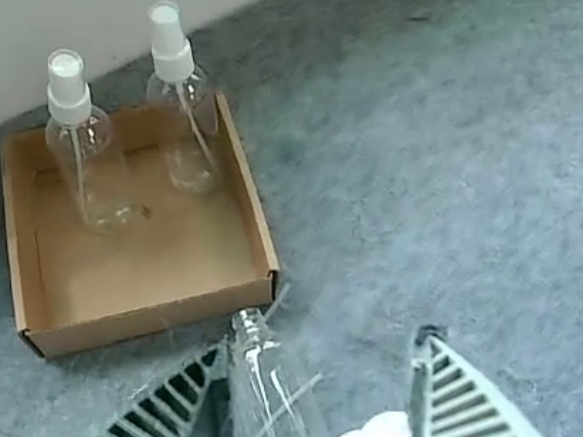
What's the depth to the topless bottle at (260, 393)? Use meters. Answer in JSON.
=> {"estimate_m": 0.374}
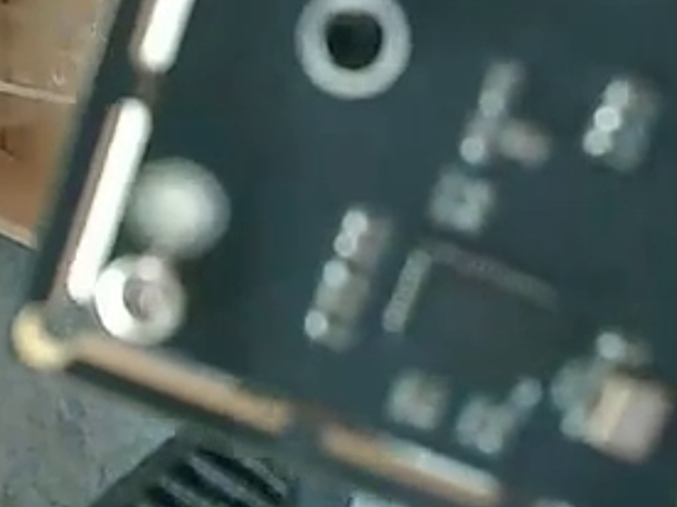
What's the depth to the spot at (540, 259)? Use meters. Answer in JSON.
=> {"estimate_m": 0.076}
